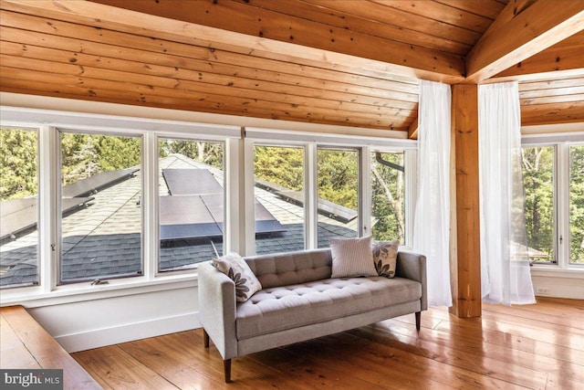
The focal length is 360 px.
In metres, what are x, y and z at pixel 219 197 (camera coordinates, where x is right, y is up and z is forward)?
(-0.76, -0.03, 3.81)

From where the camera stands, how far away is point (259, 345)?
2576 mm

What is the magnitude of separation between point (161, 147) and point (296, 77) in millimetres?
1461

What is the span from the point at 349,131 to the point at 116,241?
2829 mm

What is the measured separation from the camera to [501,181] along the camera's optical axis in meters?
3.81

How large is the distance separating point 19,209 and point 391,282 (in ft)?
10.4

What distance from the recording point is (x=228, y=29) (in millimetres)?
2387

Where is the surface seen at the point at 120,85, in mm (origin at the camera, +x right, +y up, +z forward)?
(-1434, 918, 3047)

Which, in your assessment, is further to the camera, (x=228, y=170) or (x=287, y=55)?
(x=228, y=170)

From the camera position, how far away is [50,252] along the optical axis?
118 inches

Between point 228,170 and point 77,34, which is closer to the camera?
point 77,34

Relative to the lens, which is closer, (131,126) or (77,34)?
(77,34)

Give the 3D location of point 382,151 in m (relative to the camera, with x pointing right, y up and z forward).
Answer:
(1.22, 0.59, 4.88)

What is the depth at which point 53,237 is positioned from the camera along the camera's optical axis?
9.89 feet

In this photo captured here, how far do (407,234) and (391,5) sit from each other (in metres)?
3.05

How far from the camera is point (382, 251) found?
11.7ft

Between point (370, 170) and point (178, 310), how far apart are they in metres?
2.84

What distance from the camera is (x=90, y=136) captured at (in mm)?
3191

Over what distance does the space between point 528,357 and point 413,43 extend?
2699 millimetres

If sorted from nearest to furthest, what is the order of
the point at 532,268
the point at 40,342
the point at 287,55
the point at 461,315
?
1. the point at 40,342
2. the point at 287,55
3. the point at 461,315
4. the point at 532,268

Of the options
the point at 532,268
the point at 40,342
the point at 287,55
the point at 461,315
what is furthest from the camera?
the point at 532,268

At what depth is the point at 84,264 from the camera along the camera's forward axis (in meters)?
3.19

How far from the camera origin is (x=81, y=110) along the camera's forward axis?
3033 millimetres
